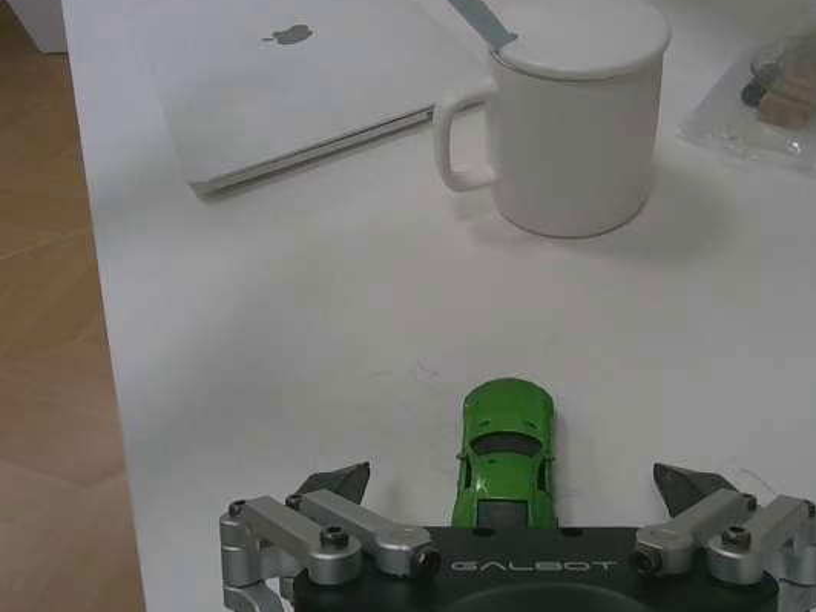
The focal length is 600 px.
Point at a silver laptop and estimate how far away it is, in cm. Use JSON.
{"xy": [292, 63], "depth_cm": 44.8}
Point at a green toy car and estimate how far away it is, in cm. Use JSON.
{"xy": [506, 448], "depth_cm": 23.1}
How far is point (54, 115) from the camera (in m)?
1.891
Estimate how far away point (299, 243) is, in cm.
33.9
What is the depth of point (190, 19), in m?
0.506
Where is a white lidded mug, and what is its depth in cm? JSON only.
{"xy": [572, 109], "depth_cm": 27.1}
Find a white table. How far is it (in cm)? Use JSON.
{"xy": [275, 347], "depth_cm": 29.2}
